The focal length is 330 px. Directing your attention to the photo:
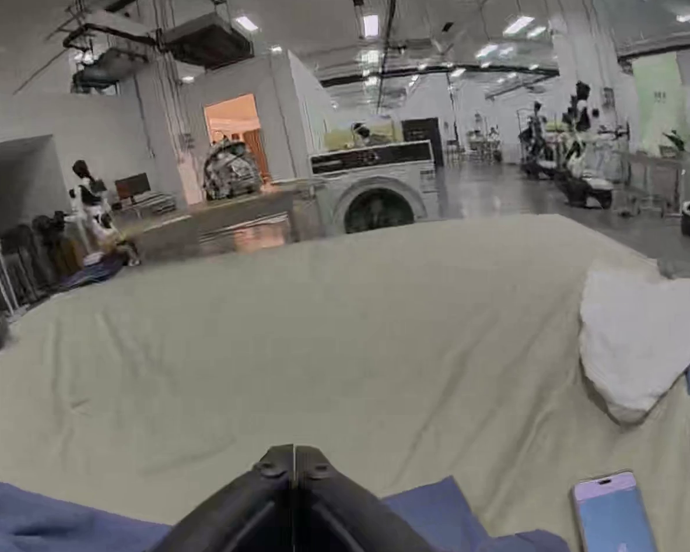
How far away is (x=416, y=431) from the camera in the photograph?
0.328 m

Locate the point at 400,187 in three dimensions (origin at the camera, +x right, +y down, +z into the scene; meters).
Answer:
(0.273, -0.422, 1.551)

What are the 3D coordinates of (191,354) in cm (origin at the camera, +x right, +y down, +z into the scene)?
(-26.5, 13.5, 51.9)

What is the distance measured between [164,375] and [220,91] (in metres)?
6.848

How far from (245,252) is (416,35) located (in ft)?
26.849

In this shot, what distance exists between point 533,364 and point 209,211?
119.7 cm

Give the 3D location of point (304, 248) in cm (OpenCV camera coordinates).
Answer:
(-12.7, -8.9, 103.3)

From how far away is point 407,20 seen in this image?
640.3cm

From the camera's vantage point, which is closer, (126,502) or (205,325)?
(126,502)

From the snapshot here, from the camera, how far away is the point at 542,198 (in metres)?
4.321

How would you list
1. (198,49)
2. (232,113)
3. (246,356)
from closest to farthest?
(246,356) < (198,49) < (232,113)

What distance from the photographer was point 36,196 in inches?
147.21

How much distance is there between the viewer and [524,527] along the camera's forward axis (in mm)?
199

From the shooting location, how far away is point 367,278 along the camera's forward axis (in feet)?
2.395

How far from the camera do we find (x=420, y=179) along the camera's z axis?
152.6 cm

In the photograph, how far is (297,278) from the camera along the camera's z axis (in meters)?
0.786

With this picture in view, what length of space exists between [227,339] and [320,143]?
719.6 centimetres

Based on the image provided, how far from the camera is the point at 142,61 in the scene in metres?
4.499

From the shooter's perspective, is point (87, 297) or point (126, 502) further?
point (87, 297)

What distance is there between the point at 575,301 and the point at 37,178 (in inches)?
251.99

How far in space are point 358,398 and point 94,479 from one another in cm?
35.2

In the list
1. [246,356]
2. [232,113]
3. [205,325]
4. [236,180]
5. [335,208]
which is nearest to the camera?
[246,356]

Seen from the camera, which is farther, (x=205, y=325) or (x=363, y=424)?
(x=205, y=325)
